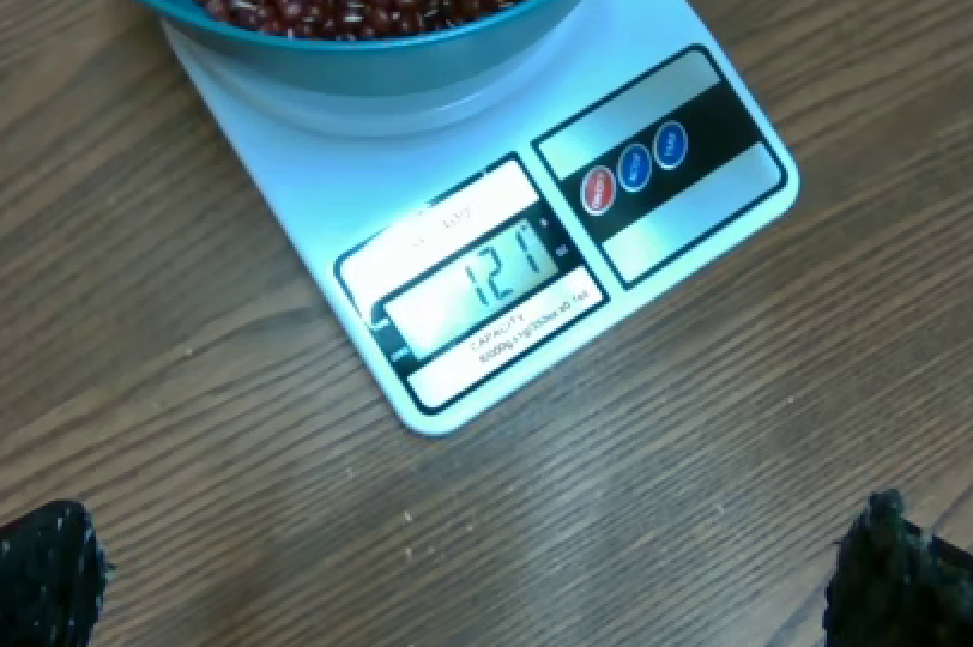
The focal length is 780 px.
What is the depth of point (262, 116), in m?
0.243
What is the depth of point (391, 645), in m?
0.232
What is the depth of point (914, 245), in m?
0.265
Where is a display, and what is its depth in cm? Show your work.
Pixel: (504, 269)
Opposite edges: (401, 331), (543, 243)
Span in the image = sqrt((543 - 401)**2 + (331 - 243)**2) = 167 px
Actual span ~ 5.1 cm
Depth = focal length * actual span / span in the image = 780 * 5.1 / 167 = 23.8 cm
